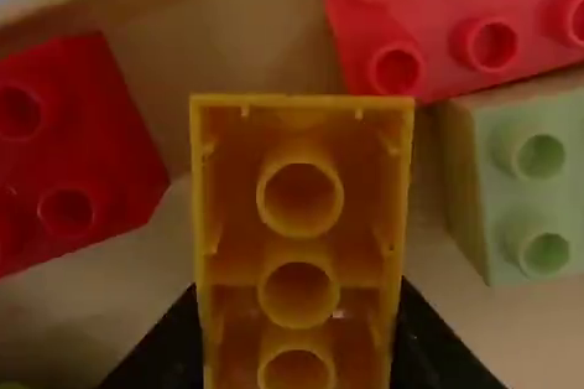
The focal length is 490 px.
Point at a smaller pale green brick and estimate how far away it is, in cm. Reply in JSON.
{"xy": [559, 167], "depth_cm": 7.6}
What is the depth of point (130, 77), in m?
0.089
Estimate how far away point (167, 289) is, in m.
0.101
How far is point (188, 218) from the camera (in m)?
0.097
